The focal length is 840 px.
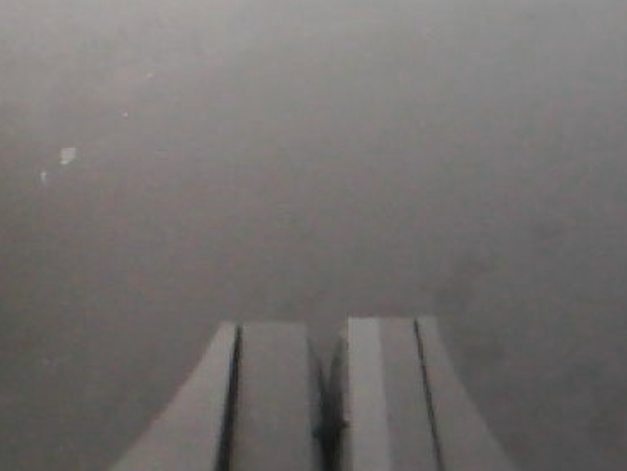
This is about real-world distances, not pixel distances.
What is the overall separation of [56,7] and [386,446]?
1.703 ft

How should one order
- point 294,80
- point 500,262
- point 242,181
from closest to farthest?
point 500,262, point 242,181, point 294,80

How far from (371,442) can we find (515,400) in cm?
18.0

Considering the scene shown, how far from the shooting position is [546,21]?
43.4cm

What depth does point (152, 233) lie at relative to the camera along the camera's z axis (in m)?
0.347

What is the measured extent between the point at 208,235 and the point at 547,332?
0.458ft

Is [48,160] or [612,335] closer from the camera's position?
[612,335]

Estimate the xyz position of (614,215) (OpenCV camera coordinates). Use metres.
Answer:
(0.113, -0.008, 0.312)

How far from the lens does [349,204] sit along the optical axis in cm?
34.1

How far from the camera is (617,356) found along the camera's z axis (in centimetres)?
26.3

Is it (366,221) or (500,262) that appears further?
(366,221)

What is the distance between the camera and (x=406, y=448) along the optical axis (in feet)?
0.289

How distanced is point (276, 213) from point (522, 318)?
0.369 feet

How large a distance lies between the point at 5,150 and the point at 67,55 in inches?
3.84

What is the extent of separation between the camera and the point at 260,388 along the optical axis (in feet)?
0.329

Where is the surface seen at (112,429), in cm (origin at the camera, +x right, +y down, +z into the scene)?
(-6.3, 6.1, 27.3)

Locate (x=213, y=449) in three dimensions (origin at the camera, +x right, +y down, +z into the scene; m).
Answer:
(-0.010, 0.021, 0.086)

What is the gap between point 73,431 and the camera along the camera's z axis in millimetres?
276

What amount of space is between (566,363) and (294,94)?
20.7 cm

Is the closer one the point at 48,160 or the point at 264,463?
the point at 264,463

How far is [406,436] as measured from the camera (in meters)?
0.090

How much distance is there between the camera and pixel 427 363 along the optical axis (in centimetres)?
10.2

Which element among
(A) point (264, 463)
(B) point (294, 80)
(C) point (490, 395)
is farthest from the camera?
(B) point (294, 80)
